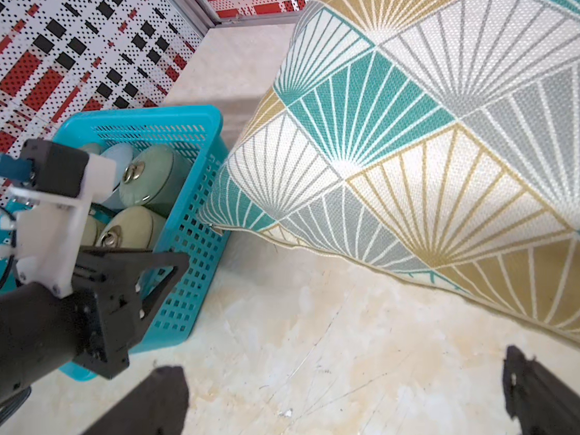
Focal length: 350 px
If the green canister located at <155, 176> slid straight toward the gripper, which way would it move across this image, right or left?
right

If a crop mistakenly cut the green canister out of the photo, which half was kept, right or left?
right

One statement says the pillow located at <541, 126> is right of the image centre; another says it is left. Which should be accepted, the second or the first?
the first

